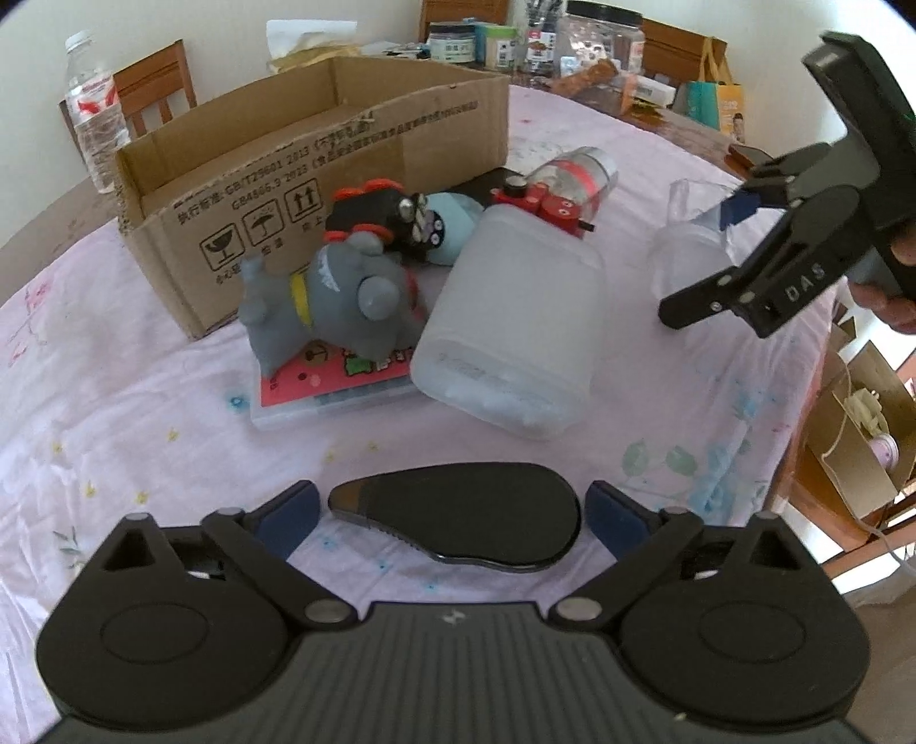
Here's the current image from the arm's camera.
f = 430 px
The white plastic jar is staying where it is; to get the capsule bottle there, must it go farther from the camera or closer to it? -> closer
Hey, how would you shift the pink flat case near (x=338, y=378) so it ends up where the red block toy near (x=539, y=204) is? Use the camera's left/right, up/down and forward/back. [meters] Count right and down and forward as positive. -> (0.086, -0.080, 0.010)
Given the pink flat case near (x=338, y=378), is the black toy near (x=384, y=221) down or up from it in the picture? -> up
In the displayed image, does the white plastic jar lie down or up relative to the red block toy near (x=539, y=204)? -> down
